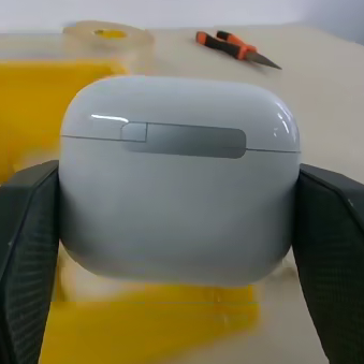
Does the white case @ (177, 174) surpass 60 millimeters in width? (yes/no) No
